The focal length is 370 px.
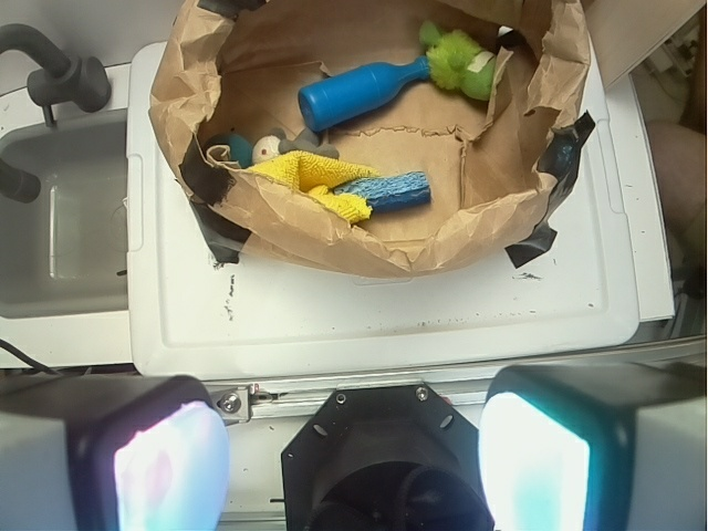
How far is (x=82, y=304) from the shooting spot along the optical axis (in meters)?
0.305

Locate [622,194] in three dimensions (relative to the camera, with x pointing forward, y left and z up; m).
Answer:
(0.278, -0.231, 0.062)

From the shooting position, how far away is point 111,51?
308mm

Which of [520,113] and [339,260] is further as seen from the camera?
[520,113]

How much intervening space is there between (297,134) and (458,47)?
137 mm

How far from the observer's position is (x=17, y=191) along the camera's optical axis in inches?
9.53

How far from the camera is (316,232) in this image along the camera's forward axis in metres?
0.164

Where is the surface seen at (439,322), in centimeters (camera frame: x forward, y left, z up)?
(27.5, -7.8, -3.9)

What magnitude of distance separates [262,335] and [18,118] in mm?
326

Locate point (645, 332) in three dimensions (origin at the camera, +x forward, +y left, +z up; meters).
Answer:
(0.268, -0.243, -0.048)

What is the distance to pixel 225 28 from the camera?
19.6cm

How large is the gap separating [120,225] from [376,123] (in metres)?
0.232

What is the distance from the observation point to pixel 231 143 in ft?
0.850

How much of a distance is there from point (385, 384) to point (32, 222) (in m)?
0.345

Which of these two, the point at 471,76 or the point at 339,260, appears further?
the point at 471,76

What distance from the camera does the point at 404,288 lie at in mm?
278

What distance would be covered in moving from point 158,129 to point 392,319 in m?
0.198

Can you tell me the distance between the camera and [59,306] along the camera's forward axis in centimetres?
30.6

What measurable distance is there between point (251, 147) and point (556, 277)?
0.251m

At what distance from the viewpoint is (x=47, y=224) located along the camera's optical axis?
0.314m
